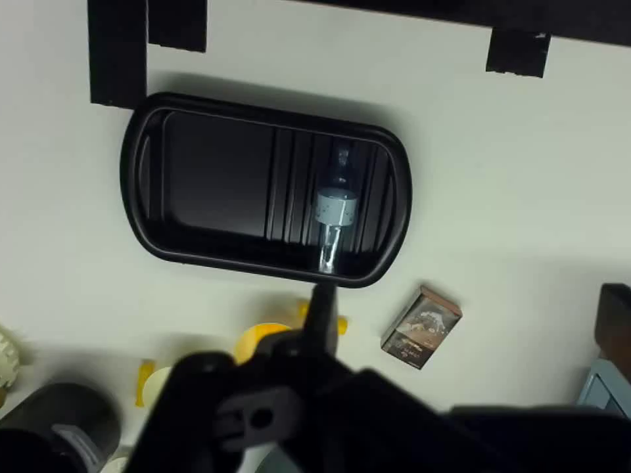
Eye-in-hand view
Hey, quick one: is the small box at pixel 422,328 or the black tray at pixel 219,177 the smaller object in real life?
small box
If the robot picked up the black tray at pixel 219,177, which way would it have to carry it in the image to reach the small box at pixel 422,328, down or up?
down
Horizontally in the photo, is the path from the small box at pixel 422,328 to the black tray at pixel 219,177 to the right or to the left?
left
